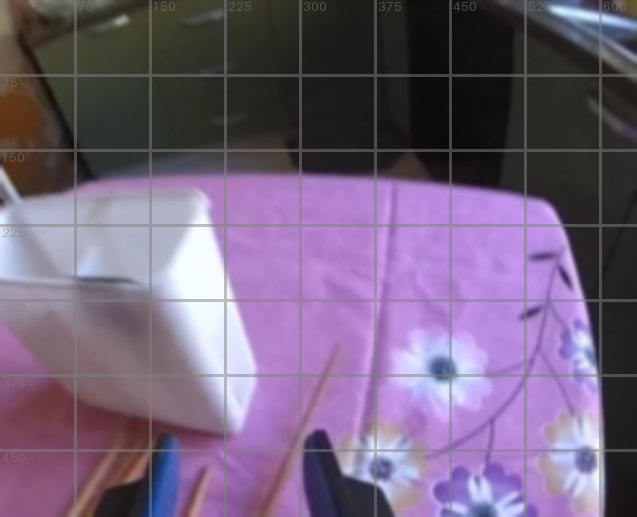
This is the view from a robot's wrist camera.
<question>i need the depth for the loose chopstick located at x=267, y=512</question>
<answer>244 millimetres</answer>
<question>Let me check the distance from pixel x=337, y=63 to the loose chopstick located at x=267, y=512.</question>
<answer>1714 millimetres</answer>
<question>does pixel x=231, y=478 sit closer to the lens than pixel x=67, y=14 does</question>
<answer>yes</answer>
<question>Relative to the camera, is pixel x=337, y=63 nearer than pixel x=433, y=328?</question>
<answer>no</answer>
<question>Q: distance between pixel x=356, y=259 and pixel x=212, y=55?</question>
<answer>1458 millimetres</answer>
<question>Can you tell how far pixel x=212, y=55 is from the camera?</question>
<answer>1562 millimetres</answer>
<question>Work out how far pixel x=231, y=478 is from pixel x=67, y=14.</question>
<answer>1771 millimetres</answer>
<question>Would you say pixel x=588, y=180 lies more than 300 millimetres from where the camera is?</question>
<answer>yes</answer>
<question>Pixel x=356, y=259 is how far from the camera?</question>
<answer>390 millimetres</answer>
